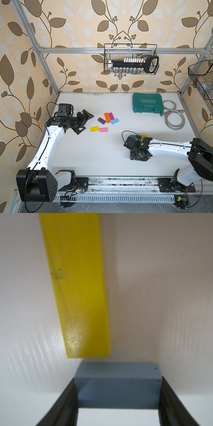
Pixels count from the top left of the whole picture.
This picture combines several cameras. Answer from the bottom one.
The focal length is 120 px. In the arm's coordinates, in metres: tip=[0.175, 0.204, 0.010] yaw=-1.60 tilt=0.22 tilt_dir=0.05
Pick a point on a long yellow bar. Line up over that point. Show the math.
Long yellow bar: pixel (78, 286)
Going straight down, the gripper lands at: (115, 386)
Offset right in the picture ≈ -0.022 m
Offset up in the picture ≈ 0.072 m
Picture right, in the arm's axes = (cos(yaw), sin(yaw)) = (cos(-1.60), sin(-1.60)) = (-0.029, -1.000)
Picture up, in the arm's axes = (-sin(yaw), cos(yaw)) = (1.000, -0.029)
Move = offset right · picture right + offset up · picture up = -0.022 · (-0.029, -1.000) + 0.072 · (1.000, -0.029) = (0.073, 0.020) m
Target = tip + move = (0.175, 0.204) + (0.073, 0.020) = (0.248, 0.224) m
Distance to move = √(0.073² + 0.020²) = 0.076 m
Already lined up (within 0.02 m)? 0.076 ≥ 0.02, so no
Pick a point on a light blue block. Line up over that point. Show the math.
Light blue block: pixel (117, 384)
Going straight down, the gripper lands at: (115, 386)
Offset right in the picture ≈ 0.002 m
Offset up in the picture ≈ 0.013 m
Picture right, in the arm's axes = (cos(yaw), sin(yaw)) = (cos(-1.60), sin(-1.60)) = (-0.029, -1.000)
Picture up, in the arm's axes = (-sin(yaw), cos(yaw)) = (1.000, -0.029)
Move = offset right · picture right + offset up · picture up = 0.002 · (-0.029, -1.000) + 0.013 · (1.000, -0.029) = (0.013, -0.002) m
Target = tip + move = (0.175, 0.204) + (0.013, -0.002) = (0.188, 0.202) m
Distance to move = √(0.013² + (-0.002)²) = 0.013 m
Already lined up (within 0.02 m)? 0.013 < 0.02, so yes
